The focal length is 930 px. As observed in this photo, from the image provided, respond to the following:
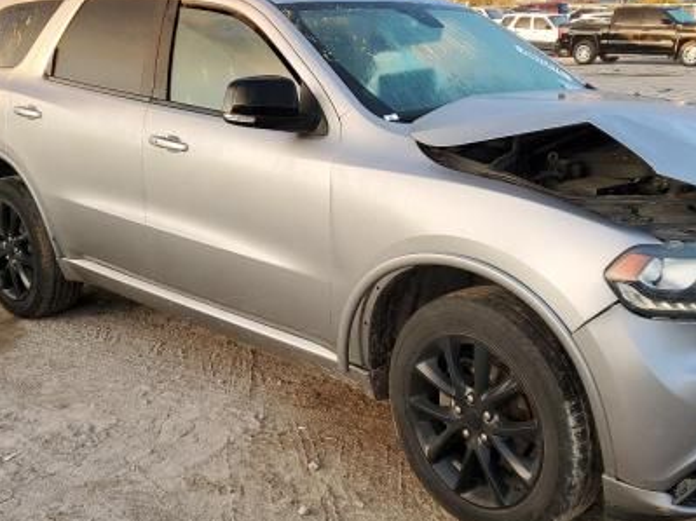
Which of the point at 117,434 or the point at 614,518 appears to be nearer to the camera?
the point at 614,518

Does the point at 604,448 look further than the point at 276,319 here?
No

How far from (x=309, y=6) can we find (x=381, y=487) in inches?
75.5

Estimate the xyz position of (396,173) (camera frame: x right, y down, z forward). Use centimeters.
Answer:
(16, -29, 309)

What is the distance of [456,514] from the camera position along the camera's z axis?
3034mm

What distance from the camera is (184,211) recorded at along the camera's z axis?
3.87 m

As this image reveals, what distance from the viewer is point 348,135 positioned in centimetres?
329

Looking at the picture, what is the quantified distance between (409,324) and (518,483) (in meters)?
0.61

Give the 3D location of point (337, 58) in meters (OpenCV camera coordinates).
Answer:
(-0.04, -0.78, 3.56)

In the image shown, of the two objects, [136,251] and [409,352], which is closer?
[409,352]

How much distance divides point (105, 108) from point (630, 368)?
2.73m

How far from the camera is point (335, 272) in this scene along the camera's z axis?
330 cm

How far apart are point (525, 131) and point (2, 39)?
335cm

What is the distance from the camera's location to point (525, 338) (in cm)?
269

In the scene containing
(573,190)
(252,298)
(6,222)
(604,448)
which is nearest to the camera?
(604,448)

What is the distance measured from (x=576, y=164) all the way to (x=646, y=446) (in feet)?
3.88

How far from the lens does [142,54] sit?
4.21 m

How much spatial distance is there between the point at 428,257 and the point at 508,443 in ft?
2.07

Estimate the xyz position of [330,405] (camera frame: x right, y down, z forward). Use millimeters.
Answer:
(-72, 617, 4022)

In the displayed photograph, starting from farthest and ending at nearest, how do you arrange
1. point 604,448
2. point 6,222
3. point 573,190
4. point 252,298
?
1. point 6,222
2. point 252,298
3. point 573,190
4. point 604,448

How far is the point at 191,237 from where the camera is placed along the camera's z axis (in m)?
3.86

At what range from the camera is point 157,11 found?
13.7 ft

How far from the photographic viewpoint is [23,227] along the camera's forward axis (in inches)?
191
